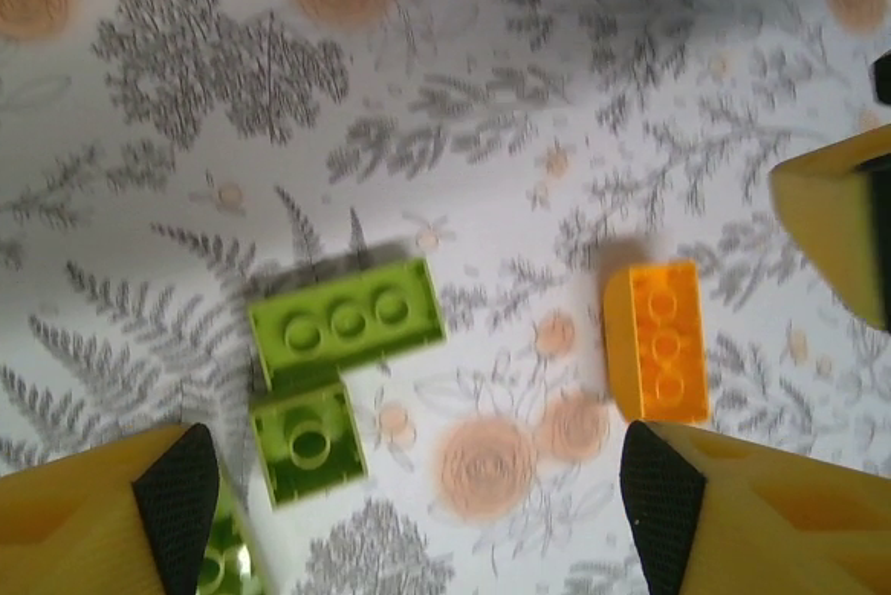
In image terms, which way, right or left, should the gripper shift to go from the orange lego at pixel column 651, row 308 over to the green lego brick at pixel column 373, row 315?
left

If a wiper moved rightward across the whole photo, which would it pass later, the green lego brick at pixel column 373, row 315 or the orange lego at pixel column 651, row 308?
the orange lego

